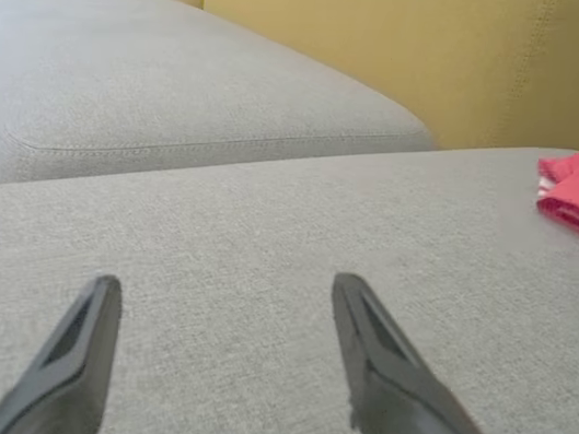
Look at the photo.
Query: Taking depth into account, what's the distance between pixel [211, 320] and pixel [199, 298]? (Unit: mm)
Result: The distance is about 15 millimeters.
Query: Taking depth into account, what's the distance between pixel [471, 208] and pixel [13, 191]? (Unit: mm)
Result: The distance is about 291 millimeters.
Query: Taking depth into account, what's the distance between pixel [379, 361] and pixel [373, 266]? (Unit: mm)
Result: The distance is about 191 millimeters.
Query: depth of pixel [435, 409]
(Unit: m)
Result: The camera is 0.071 meters from pixel [435, 409].
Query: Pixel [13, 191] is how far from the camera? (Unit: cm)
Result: The depth is 31.3 centimeters.
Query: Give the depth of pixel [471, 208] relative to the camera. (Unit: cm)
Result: That's 36.3 centimeters.
